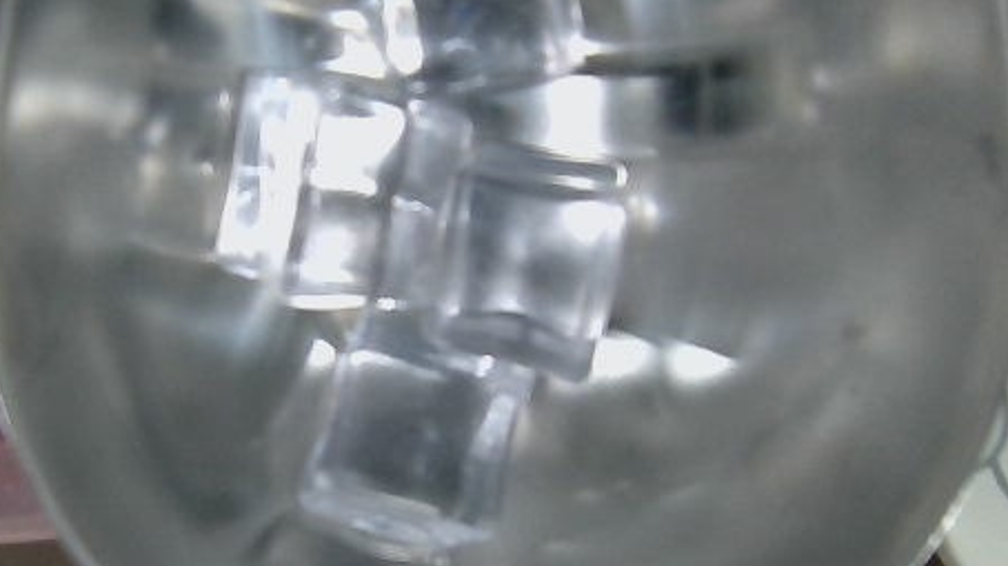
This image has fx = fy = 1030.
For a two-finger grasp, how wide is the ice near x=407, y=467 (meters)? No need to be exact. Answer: roughly 0.02 m
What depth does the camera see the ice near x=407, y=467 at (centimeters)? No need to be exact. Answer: roughly 11 cm
